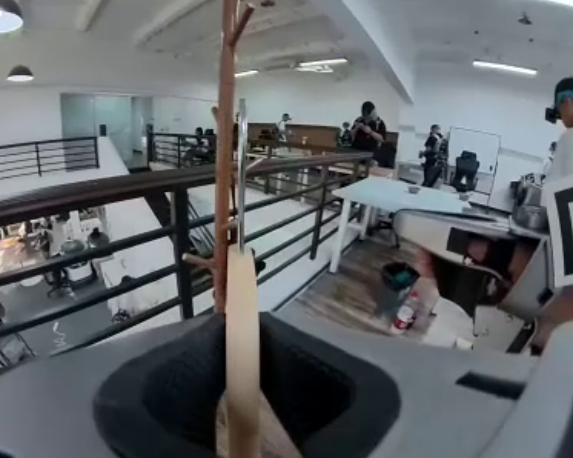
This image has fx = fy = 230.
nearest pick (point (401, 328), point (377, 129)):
point (401, 328)
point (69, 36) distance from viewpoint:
2.59 m
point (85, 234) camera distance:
4.57 m
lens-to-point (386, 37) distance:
2.26 m
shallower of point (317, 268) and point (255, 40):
point (317, 268)
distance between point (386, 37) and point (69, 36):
6.25 m
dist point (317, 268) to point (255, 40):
5.44 m
